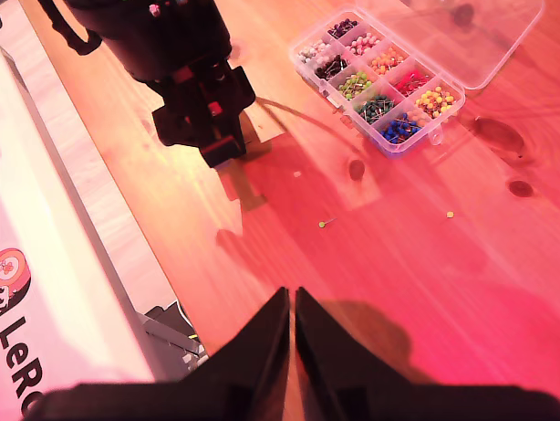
Q: Locate a green-headed pin and estimate the distance from the camera (centimetres). Format: JSON
A: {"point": [323, 224], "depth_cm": 27.4}
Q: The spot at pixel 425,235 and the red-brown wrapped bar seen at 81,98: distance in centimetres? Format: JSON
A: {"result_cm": null}
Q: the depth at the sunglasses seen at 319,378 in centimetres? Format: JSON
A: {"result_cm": null}
